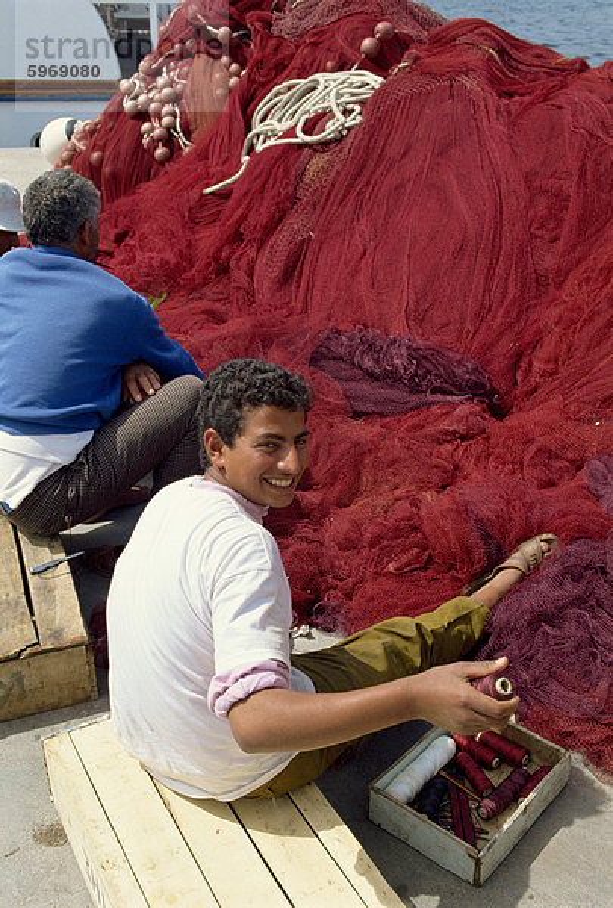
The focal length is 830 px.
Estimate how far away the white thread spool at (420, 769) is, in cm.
191.5
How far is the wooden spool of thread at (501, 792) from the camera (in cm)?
188.7
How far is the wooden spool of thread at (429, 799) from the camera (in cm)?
189.5
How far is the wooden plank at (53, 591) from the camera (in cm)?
234.2
